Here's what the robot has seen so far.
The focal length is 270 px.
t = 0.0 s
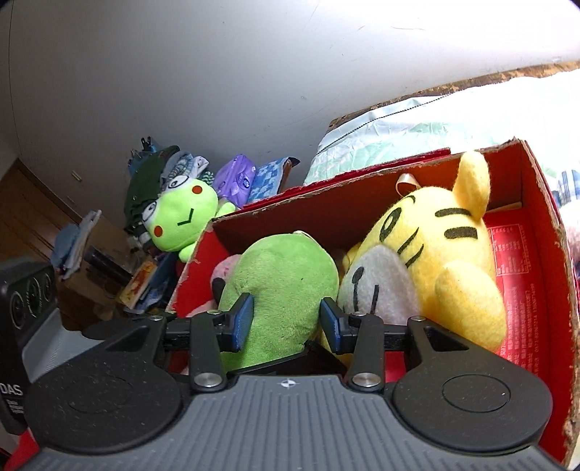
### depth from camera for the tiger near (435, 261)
Approx. 0.11 metres.

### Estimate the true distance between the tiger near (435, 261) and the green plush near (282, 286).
Approx. 0.09 metres.

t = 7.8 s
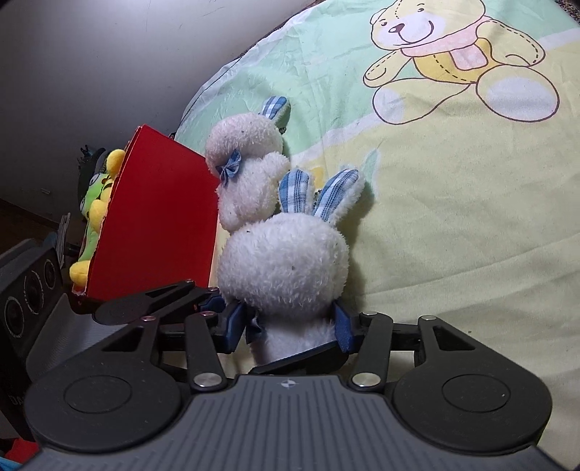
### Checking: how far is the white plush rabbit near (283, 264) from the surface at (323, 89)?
Approx. 0.23 metres.

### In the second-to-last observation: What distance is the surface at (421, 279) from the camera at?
Approx. 0.11 metres.

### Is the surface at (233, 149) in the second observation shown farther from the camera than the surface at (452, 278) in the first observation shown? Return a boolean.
True

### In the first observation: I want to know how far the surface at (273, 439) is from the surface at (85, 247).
Approx. 1.24 metres.

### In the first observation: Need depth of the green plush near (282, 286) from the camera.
Approx. 0.16 metres.

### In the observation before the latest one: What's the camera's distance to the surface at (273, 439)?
Approx. 0.04 metres.

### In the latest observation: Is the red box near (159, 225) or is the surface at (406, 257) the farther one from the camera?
The red box near (159, 225).

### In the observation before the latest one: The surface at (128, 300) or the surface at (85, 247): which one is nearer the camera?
The surface at (128, 300).

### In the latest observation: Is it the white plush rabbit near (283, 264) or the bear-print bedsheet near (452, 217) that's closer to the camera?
The white plush rabbit.

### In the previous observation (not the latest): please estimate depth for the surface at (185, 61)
Approx. 0.55 metres.

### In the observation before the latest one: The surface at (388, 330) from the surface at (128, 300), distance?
Approx. 0.78 metres.

